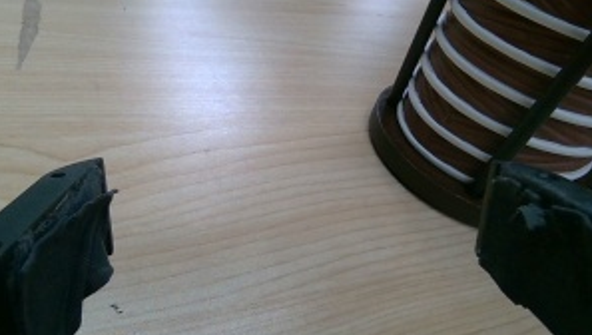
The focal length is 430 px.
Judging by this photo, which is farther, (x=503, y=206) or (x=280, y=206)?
(x=280, y=206)

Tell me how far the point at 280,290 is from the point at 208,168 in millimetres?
62

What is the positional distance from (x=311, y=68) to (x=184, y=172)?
12.4 cm

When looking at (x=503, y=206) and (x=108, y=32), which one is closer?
(x=503, y=206)

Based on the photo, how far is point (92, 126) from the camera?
180 mm

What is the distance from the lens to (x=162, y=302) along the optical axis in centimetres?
13.1

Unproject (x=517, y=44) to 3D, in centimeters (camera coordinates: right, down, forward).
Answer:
(7.9, -4.4, 16.4)

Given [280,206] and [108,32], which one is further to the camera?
[108,32]

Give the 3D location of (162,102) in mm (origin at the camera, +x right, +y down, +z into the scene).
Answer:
(-65, -31, 204)

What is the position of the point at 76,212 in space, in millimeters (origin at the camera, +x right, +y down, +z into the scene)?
(-39, 8, 73)

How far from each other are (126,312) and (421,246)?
0.116 m

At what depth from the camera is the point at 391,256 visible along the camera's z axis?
0.171m

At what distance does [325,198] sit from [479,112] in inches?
2.74

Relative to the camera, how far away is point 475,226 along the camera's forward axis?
0.638 ft

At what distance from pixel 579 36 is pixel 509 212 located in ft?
0.300

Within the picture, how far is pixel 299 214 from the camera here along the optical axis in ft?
0.574

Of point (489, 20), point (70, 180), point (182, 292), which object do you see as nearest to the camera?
point (70, 180)

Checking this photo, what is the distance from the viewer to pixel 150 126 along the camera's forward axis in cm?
19.0

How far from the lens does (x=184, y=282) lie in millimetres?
138

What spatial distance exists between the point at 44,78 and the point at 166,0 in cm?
12.0

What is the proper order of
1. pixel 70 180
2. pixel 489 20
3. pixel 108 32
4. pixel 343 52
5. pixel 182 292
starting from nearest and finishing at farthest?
pixel 70 180 < pixel 182 292 < pixel 489 20 < pixel 108 32 < pixel 343 52

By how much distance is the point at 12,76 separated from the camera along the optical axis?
0.623 feet

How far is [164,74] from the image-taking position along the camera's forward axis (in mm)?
222
